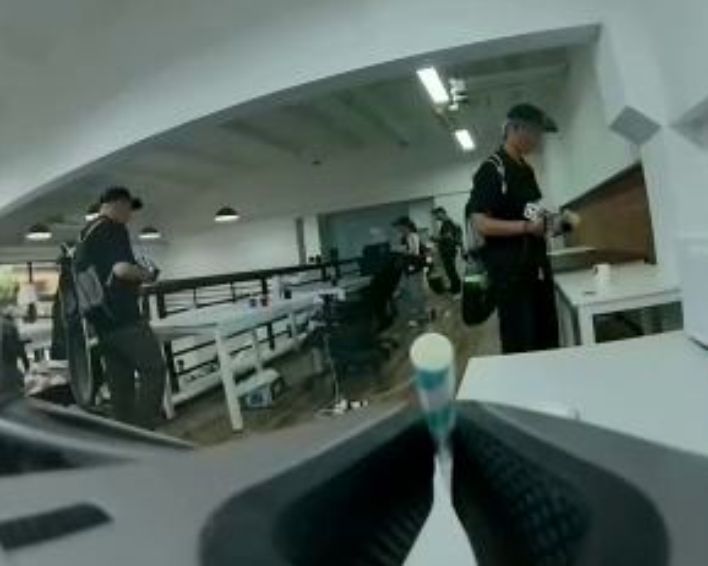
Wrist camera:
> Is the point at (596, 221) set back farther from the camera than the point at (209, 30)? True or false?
True.
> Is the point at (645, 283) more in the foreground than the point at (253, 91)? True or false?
True.
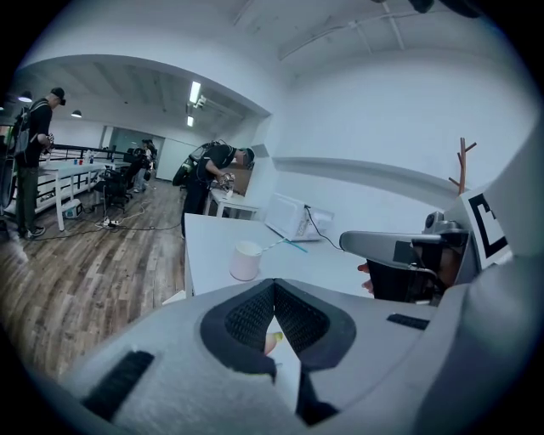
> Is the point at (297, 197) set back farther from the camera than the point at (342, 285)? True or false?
True.
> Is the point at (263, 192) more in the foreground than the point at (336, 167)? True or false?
False.
